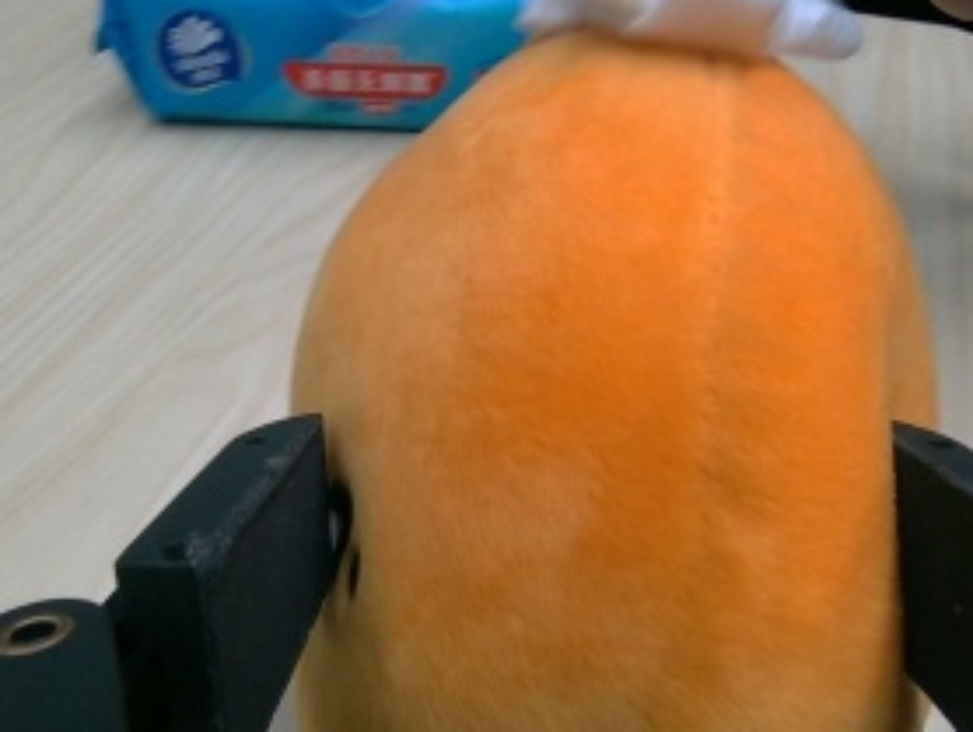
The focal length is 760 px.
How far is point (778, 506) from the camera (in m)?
0.069
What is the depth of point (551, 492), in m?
0.070
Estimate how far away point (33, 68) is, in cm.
33.4
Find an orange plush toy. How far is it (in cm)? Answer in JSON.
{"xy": [614, 355], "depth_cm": 7.1}
